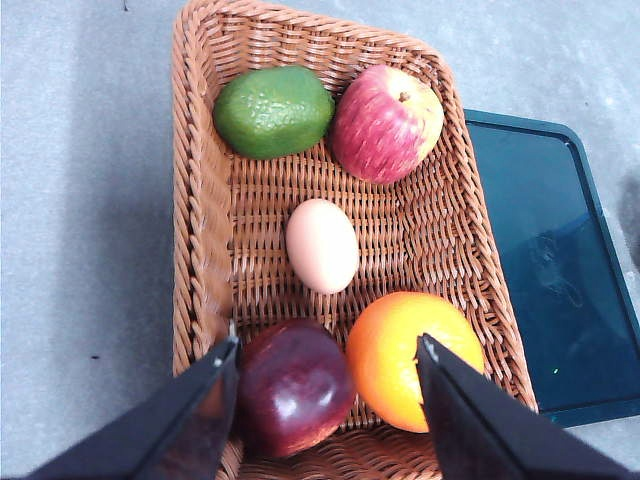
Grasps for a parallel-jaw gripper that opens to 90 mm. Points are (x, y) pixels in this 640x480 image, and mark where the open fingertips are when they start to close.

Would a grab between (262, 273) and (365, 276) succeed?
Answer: Yes

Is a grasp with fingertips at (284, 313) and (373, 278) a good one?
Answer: No

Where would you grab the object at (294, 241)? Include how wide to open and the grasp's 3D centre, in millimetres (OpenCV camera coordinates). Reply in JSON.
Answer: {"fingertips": [[246, 254], [373, 255]], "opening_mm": 88, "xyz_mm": [-12, 10, 295]}

